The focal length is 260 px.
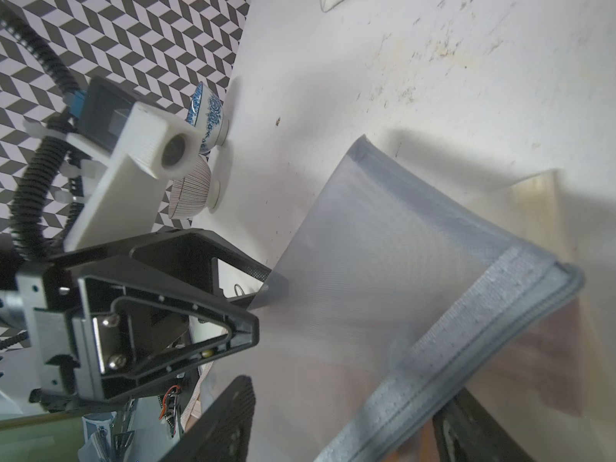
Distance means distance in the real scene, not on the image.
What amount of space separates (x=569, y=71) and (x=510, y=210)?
0.180ft

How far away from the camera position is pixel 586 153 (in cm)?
8.6

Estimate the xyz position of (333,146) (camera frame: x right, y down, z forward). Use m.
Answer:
(0.022, -0.064, 0.211)

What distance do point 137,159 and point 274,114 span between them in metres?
0.213

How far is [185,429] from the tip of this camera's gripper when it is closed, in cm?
34.8

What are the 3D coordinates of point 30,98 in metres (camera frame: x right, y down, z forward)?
(-0.431, -0.192, 0.443)

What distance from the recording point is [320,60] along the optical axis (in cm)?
26.4

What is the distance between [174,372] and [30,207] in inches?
4.16

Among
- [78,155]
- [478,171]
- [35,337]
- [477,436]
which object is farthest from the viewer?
[78,155]

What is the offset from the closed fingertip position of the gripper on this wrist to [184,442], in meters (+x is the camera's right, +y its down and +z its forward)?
(-0.043, -0.005, -0.026)

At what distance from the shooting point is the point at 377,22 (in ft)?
0.669

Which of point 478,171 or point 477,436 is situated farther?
point 478,171

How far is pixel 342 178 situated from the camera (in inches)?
7.32

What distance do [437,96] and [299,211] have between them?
0.130m

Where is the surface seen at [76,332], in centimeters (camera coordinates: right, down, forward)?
(-11.2, 4.6, 13.1)

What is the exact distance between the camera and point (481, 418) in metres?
0.062

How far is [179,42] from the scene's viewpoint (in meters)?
0.517

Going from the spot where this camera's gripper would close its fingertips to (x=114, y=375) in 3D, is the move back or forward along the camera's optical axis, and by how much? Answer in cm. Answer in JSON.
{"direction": "forward", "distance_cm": 4.0}

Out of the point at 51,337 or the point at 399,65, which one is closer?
the point at 51,337

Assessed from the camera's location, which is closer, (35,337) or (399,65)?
(35,337)

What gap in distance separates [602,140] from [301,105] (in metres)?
0.237

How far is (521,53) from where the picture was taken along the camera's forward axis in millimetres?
113

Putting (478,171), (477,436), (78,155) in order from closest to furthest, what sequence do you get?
(477,436), (478,171), (78,155)

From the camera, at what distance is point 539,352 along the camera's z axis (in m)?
0.083

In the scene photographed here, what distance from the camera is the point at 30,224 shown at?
13.8 centimetres

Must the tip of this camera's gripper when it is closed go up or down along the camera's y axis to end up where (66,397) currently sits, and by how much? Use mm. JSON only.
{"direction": "down", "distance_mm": 25}

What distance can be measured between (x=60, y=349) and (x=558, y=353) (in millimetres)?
214
